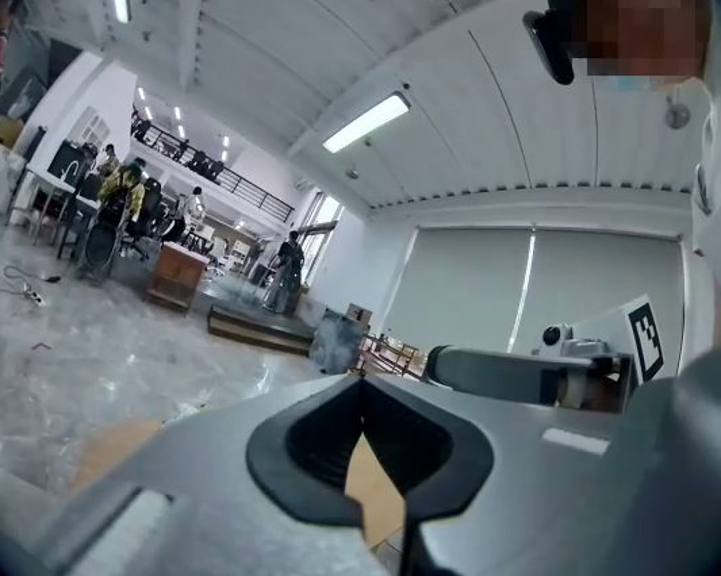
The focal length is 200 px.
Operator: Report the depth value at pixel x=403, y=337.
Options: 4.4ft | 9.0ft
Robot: 9.0ft
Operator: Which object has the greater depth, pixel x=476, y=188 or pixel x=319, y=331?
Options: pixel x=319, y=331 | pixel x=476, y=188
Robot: pixel x=319, y=331
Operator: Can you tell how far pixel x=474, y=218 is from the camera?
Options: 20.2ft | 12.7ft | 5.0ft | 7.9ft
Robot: 7.9ft
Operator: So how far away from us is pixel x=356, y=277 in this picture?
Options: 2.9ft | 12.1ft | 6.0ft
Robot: 12.1ft
